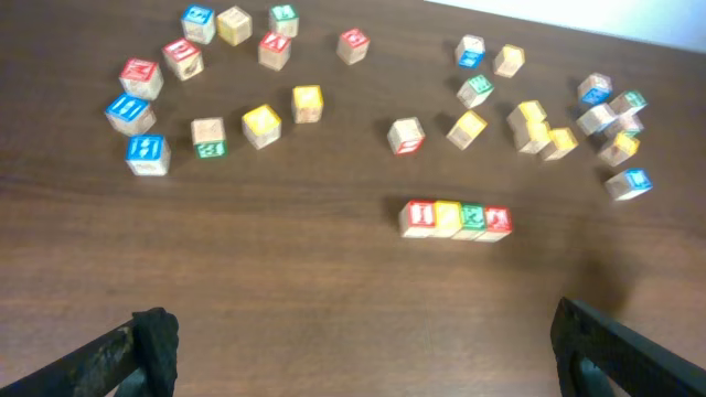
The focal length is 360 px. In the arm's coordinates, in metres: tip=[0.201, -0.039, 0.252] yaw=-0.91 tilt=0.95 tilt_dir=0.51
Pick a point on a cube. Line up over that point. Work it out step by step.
Cube: at (148, 156)
Spot straight below the gripper: (291, 367)
Gap right in the image ~ -0.160 m
Gap up in the image ~ 0.187 m
Image right, in the arm's axes = (cos(yaw), sin(yaw)) = (cos(-0.91), sin(-0.91)) = (0.614, -0.790)
Image up, in the arm's axes = (-sin(yaw), cos(yaw)) = (0.790, 0.614)
Move = gap right * image right + gap up * image up = -0.160 * (0.614, -0.790) + 0.187 * (0.790, 0.614) = (0.049, 0.241) m
New position = tip + move = (0.201, -0.039) + (0.049, 0.241) = (0.250, 0.202) m
Distance to move = sqrt(0.049**2 + 0.241**2) = 0.246 m
Lined up before moving (within 0.02 m)? 0.246 >= 0.02, so no
